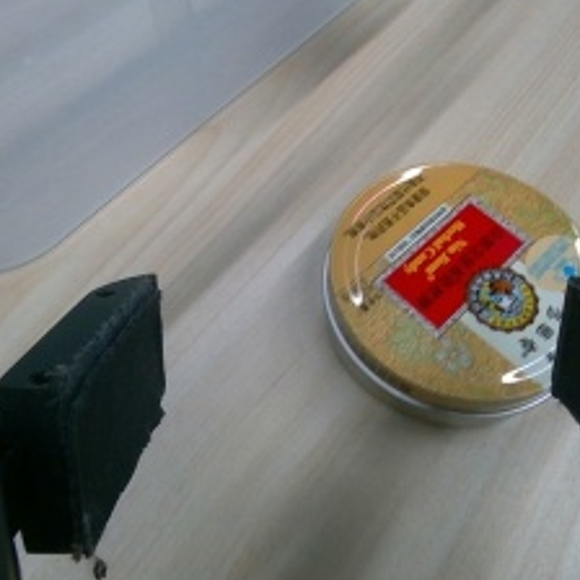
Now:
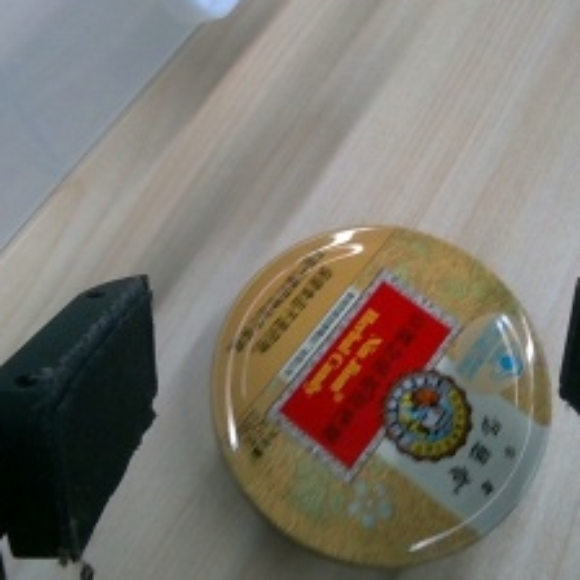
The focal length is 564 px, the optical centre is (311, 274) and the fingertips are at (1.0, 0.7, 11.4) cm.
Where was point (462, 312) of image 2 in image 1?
[533, 231]
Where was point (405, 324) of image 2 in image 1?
[486, 234]
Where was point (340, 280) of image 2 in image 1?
[435, 198]
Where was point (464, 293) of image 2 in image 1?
[535, 219]
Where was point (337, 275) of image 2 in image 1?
[434, 194]
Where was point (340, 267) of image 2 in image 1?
[436, 189]
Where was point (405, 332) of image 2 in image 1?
[486, 240]
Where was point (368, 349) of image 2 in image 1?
[456, 248]
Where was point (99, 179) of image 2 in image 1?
[232, 127]
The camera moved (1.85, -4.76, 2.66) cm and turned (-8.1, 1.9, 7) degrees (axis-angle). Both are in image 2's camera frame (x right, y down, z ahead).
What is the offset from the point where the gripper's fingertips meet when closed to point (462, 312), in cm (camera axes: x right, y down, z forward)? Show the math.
In image 1: (533, 231)
Lens distortion: small
Corrected for the turn = (533, 231) rotated by (8.1, -1.9, -7) degrees = (505, 124)
Parallax in y = 124 - 312 = -188 px
Pixels from centre = 124 - 274 = -150 px
Depth = (focal length * move down - pixels from centre * move ahead) / parallax = (564 * (-4.76) - (-150) * 2.66) / (-188) = (-2684.64 - (-399)) / (-188) = -2285.64 / (-188) = 12.2 cm
Right of the camera = (x - centre x) * depth / focal length = (462 - 311) * 12.2 / 564 = 3.3 cm
Down from the camera = (y - centre y) * depth / focal length = (312 - 274) * 12.2 / 564 = 0.8 cm
From the fingertips = (right, down, depth) - fingertips = (3.3, 0.8, 12.2) - (1.0, 0.7, 11.4) = (2.3, 0.1, 0.8) cm
Would closing now pinch that exact spot? maybe
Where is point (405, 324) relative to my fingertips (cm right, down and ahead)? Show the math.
In image 1: (486, 234)
Lens distortion: small
Corrected for the turn = (486, 234) rotated by (8.1, -1.9, -7) degrees = (458, 133)
Parallax in y = 133 - 324 = -191 px
Pixels from centre = 133 - 274 = -141 px
Depth = (focal length * move down - pixels from centre * move ahead) / parallax = (564 * (-4.76) - (-141) * 2.66) / (-191) = (-2684.64 - (-375.06)) / (-191) = -2309.58 / (-191) = 12.1 cm
Right of the camera = (x - centre x) * depth / focal length = (405 - 311) * 12.1 / 564 = 2.0 cm
Down from the camera = (y - centre y) * depth / focal length = (324 - 274) * 12.1 / 564 = 1.1 cm
From the fingertips = (right, down, depth) - fingertips = (2.0, 1.1, 12.1) - (1.0, 0.7, 11.4) = (1.0, 0.4, 0.7) cm
Would closing now pinch that exact spot? maybe
